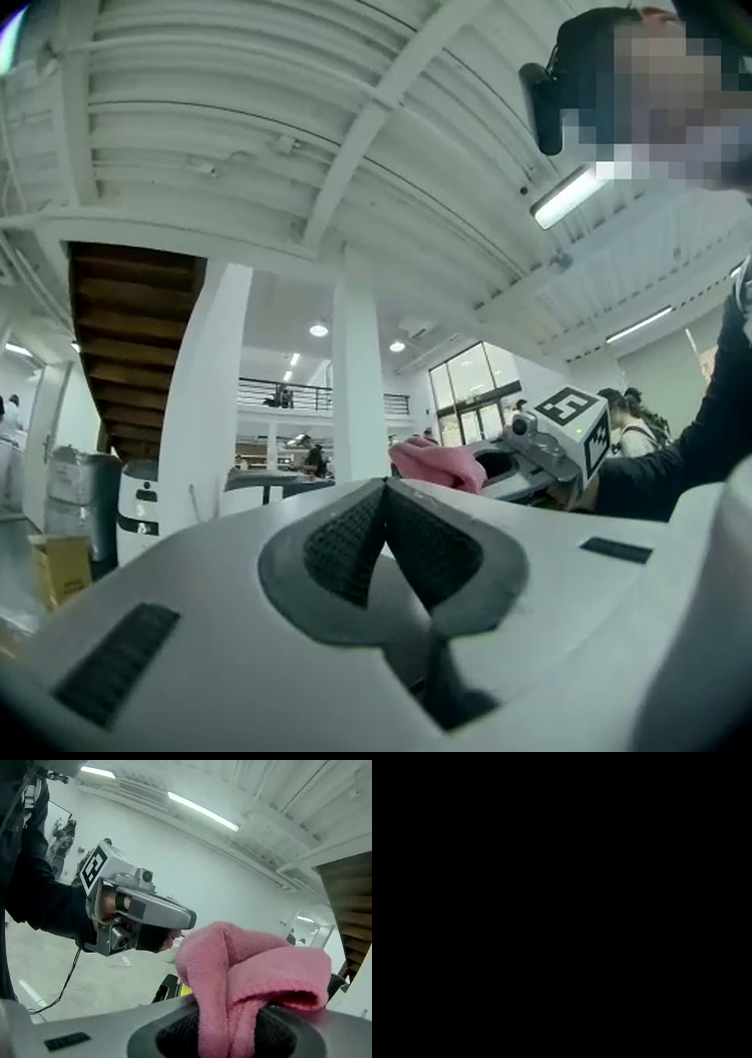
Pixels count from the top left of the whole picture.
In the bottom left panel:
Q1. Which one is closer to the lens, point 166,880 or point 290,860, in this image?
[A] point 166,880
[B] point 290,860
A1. B

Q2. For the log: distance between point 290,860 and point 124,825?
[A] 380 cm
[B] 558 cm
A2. A

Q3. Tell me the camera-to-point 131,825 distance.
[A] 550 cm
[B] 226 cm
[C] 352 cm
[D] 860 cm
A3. C

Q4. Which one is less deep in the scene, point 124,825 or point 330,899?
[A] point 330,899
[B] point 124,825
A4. A

